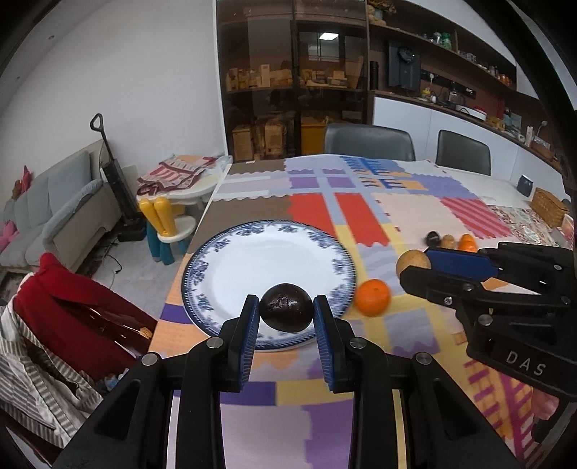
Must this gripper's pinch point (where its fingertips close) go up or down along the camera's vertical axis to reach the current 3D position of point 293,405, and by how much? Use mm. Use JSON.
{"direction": "down", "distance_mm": 106}

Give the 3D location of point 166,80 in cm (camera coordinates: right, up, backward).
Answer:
(-85.0, 116.7, -107.2)

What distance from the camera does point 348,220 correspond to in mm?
375

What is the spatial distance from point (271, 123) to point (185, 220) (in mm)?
799

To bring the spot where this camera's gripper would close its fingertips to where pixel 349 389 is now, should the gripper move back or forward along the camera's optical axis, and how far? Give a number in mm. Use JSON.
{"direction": "back", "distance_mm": 64}

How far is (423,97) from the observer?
1.111 meters

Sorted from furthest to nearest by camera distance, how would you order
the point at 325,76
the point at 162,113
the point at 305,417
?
the point at 162,113
the point at 325,76
the point at 305,417

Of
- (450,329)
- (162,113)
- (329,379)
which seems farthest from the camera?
(162,113)

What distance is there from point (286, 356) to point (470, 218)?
0.494 metres

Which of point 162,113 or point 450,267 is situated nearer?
point 450,267

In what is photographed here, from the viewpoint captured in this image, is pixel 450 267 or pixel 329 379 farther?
pixel 450 267

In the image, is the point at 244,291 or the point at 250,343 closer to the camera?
the point at 250,343

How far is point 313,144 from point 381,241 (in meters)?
1.041

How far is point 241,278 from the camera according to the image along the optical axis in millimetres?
274

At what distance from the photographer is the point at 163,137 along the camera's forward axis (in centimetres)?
134.8

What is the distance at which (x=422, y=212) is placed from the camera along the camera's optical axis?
0.394 meters

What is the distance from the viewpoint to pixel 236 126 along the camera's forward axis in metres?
1.181

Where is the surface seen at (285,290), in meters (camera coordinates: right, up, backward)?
(0.000, -0.023, -0.114)

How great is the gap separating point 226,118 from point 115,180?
3.402 ft

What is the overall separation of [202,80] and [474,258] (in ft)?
5.487

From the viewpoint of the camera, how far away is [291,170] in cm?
56.9

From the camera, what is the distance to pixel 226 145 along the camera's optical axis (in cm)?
116.7

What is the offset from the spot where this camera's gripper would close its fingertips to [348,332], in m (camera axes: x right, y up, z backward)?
(0.027, -0.003, 0.041)

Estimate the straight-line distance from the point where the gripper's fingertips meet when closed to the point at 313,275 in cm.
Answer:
14.8

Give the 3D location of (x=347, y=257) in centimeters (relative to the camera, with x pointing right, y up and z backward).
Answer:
(8.0, -1.6, -28.3)

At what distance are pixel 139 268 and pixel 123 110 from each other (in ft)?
4.099

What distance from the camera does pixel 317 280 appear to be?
0.875 feet
